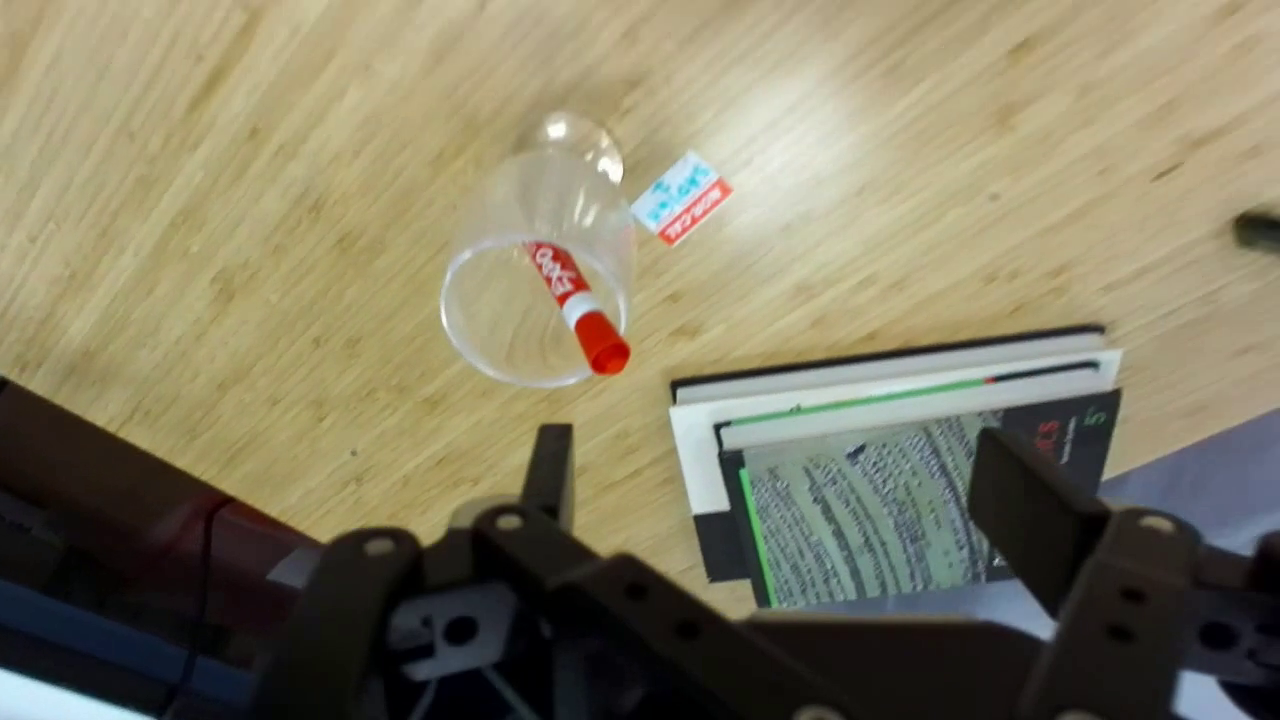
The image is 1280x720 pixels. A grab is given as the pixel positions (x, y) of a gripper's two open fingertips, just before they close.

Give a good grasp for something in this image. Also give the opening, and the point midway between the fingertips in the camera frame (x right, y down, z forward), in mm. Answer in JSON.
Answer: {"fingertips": [[546, 419], [637, 284]], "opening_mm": 86, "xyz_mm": [-21, -2, 309]}

